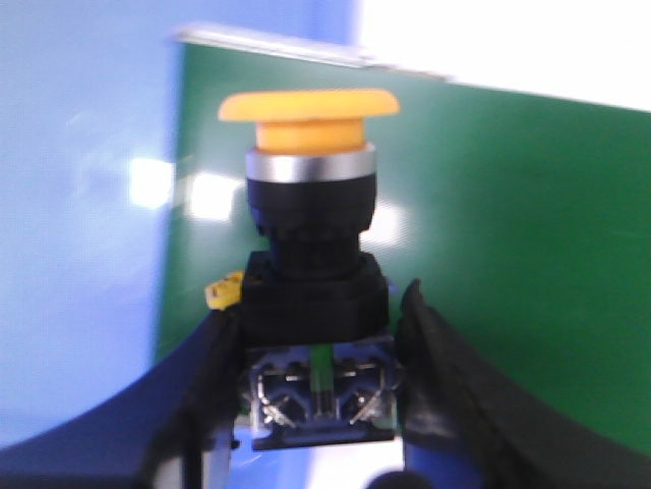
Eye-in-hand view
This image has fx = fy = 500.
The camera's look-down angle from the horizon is 85°.
